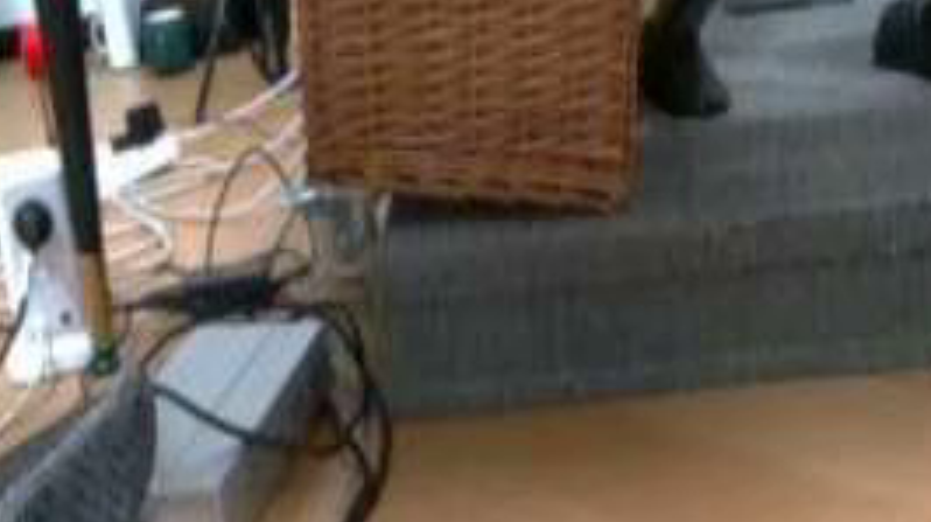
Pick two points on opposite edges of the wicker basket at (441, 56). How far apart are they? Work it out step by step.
Actual span: about 28.9 cm
Edge pixels: (299, 50), (635, 65)
Span in the image = sqrt((635 - 299)^2 + (65 - 50)^2) = 336 px
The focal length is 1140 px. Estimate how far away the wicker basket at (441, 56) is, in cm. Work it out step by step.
Depth = focal length * actual span / span in the image = 1140 * 28.9 / 336 = 98.1 cm
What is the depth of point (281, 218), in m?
1.47
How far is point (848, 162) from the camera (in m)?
1.05
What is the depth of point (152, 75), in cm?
235.3
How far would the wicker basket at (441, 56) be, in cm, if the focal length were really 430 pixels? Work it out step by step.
Depth = focal length * actual span / span in the image = 430 * 28.9 / 336 = 37.0 cm
